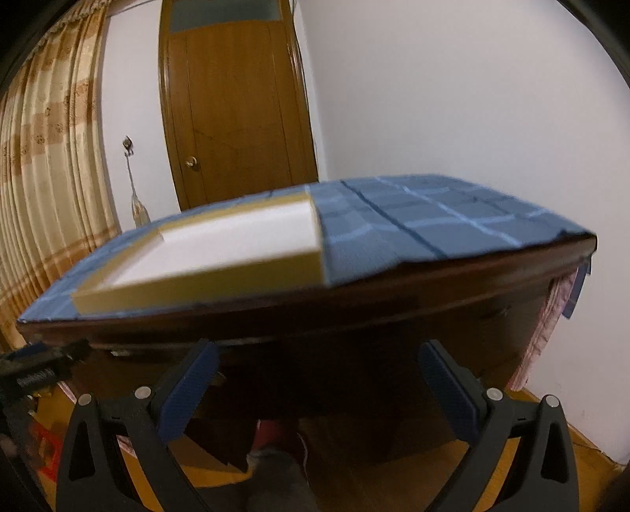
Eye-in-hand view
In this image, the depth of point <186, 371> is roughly 8.1 centimetres.
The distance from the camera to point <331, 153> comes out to 143.5 centimetres.
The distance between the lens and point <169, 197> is 128.8 centimetres.
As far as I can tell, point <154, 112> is 101.2 centimetres from the camera.
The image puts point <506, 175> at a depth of 43.9 centimetres.
